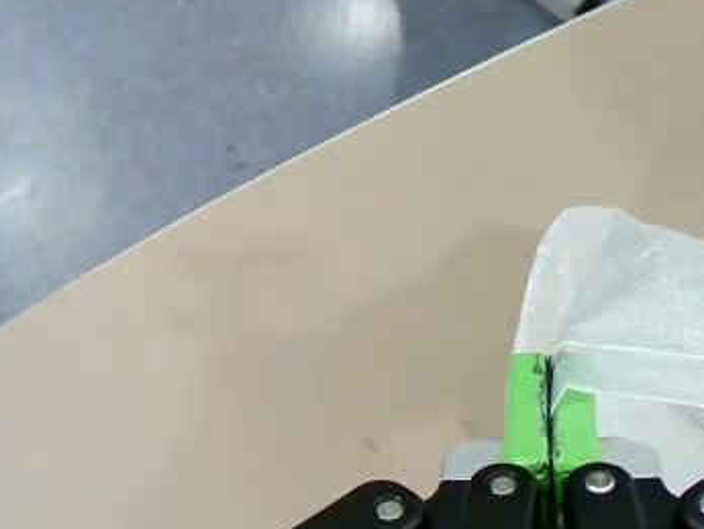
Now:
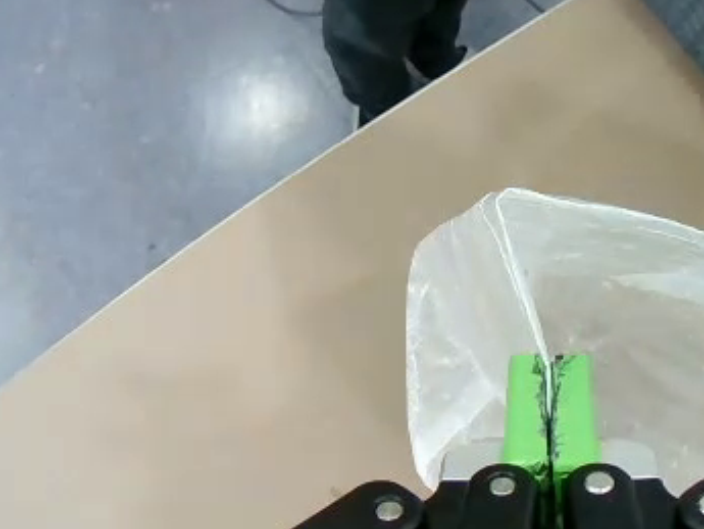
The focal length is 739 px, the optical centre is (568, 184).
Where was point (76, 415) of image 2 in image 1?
[122, 335]
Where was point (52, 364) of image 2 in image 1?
[104, 281]
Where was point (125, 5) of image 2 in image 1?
out of view
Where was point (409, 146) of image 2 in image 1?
[497, 105]
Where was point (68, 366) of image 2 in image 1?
[120, 285]
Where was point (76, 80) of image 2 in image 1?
out of view
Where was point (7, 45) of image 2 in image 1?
out of view
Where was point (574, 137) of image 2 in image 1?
[669, 118]
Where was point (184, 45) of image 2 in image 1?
out of view
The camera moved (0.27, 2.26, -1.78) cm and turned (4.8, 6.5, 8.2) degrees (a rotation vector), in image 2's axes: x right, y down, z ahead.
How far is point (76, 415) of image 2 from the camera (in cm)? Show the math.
Match in image 1: (122, 335)
Lens distortion: too large to triangulate
Depth by eye ≈ 35.2 cm
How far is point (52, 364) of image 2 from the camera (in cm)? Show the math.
Match in image 1: (104, 281)
Lens distortion: too large to triangulate
Depth by eye ≈ 35.5 cm
